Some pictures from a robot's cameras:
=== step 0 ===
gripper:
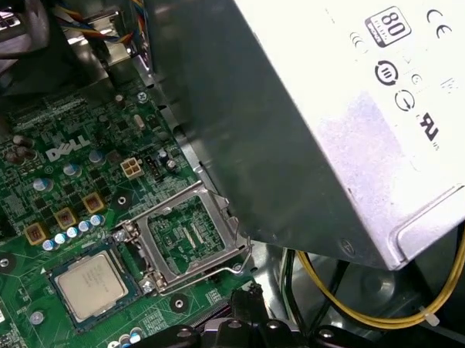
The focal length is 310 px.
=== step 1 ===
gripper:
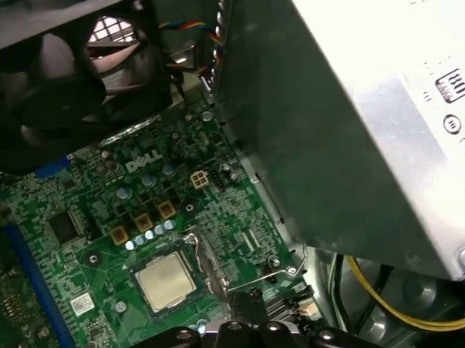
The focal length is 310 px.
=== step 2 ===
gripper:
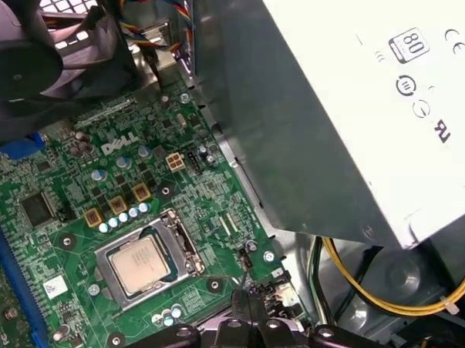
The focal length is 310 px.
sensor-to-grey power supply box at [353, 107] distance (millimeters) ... 89
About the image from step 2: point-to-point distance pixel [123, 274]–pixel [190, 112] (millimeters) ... 125
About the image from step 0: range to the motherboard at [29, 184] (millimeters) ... 187
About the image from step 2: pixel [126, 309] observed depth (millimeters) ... 204
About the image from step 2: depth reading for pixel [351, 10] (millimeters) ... 93
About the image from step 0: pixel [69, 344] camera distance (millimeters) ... 177
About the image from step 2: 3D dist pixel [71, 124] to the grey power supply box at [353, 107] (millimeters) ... 195
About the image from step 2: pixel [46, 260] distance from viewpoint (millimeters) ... 205
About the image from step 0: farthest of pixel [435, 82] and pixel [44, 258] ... pixel [44, 258]
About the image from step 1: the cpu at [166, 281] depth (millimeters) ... 209
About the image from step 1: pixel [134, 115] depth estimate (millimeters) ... 174
